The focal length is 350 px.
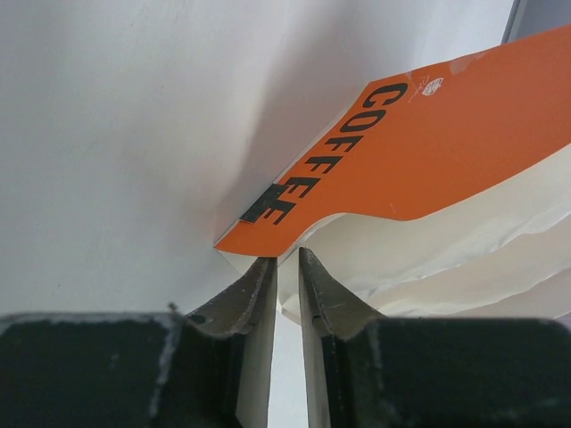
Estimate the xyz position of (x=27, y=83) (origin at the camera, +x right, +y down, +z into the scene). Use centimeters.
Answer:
(-8.3, -4.2, 11.0)

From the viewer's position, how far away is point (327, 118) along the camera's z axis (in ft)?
0.591

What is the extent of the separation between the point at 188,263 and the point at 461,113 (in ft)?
0.395

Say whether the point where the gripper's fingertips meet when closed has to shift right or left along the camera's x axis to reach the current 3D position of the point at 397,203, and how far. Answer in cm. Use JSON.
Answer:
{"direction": "right", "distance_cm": 3.5}

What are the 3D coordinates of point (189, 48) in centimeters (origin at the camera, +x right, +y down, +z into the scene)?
(-3.9, -6.6, 13.6)

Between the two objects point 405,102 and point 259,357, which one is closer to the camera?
point 259,357

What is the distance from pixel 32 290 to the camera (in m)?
0.118

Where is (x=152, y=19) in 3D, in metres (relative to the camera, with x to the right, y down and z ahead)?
(-0.051, -0.073, 0.127)

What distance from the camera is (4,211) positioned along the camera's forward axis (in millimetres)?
111

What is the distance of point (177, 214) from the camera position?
0.470 feet

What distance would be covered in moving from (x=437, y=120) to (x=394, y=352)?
0.375 ft

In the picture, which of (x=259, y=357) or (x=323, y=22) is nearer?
(x=259, y=357)

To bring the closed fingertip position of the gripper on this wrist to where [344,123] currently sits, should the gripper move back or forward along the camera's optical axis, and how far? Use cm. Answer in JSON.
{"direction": "forward", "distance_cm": 2.5}

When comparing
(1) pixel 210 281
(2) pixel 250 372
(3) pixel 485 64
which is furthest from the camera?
(1) pixel 210 281

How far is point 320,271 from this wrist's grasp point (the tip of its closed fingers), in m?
0.038

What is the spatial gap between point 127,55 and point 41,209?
0.202 feet

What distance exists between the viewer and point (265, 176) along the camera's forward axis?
164 millimetres

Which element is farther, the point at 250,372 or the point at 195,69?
the point at 195,69

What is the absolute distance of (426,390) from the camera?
2.9cm

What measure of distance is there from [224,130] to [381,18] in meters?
0.116

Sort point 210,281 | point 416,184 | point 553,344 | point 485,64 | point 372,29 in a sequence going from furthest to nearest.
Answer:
point 372,29, point 210,281, point 485,64, point 416,184, point 553,344

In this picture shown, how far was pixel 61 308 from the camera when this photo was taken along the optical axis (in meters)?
0.124

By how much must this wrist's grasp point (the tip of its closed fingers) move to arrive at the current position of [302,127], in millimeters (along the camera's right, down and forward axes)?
(7, -61, 22)

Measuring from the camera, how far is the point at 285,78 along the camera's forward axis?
162mm

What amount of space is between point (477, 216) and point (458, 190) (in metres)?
0.030

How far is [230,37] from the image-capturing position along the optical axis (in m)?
0.145

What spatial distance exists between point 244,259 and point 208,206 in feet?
0.096
